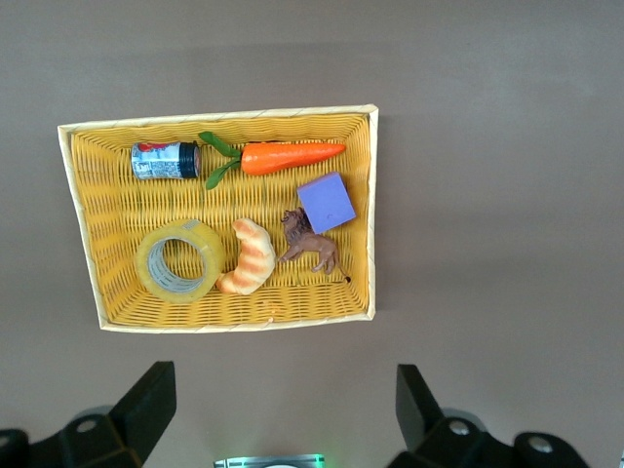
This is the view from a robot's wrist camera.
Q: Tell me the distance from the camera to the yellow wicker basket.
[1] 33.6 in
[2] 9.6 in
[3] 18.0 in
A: 3
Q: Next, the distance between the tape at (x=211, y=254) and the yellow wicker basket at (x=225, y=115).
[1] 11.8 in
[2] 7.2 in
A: 2
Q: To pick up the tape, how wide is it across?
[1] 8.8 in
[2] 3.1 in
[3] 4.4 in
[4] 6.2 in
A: 3
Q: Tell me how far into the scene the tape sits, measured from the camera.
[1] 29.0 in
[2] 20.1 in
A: 2
